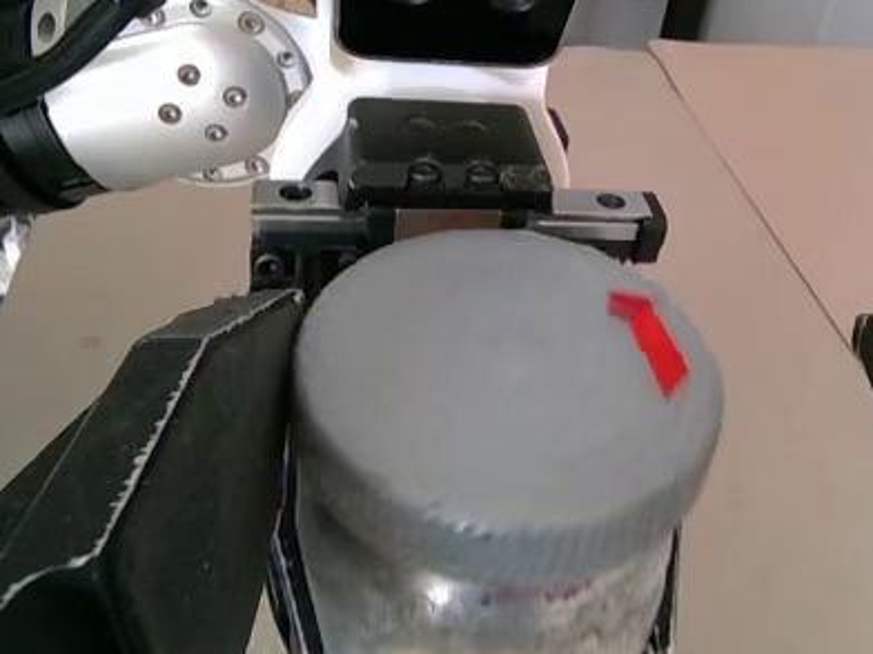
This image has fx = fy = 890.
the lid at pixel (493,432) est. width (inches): 1.7
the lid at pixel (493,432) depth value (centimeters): 8.5
